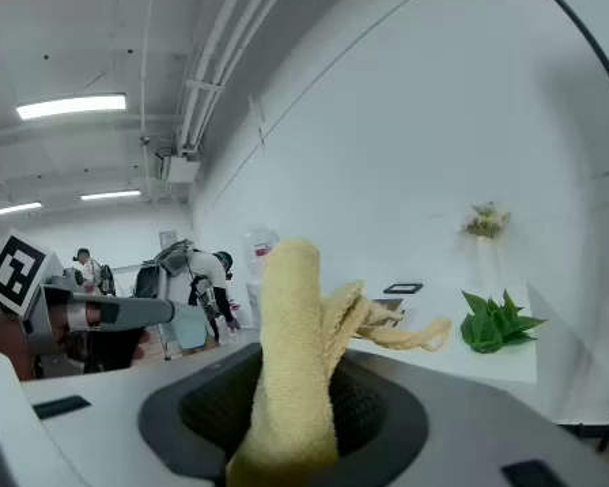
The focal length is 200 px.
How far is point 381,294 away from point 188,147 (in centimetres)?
334.4

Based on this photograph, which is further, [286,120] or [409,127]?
[286,120]

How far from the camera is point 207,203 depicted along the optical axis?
147.11 inches

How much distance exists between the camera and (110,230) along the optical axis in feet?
12.569

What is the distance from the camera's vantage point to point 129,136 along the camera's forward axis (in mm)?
2685

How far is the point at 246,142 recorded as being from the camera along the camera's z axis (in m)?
2.182

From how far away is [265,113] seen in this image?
181.6 centimetres

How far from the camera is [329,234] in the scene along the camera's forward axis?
1391mm

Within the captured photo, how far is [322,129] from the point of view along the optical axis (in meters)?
1.305

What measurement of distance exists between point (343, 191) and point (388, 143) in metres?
0.390

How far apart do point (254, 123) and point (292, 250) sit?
7.730ft

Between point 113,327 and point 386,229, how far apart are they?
3.658 feet

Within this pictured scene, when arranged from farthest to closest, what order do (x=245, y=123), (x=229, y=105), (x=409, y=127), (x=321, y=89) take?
1. (x=229, y=105)
2. (x=245, y=123)
3. (x=321, y=89)
4. (x=409, y=127)

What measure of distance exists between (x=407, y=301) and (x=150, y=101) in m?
3.964

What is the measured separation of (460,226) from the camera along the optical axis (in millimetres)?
770

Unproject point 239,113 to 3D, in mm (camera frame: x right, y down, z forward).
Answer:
(-789, -1633, 2233)

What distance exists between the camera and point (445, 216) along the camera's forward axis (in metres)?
0.817

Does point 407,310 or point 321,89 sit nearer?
point 407,310

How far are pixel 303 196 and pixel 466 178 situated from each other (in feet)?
3.550

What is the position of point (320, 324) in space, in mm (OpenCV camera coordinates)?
(7, 37, 90)

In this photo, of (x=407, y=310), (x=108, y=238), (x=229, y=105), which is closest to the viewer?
(x=407, y=310)

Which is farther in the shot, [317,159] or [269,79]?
[269,79]

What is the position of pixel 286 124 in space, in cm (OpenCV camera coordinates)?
(-14.5, -101.8, 160.0)
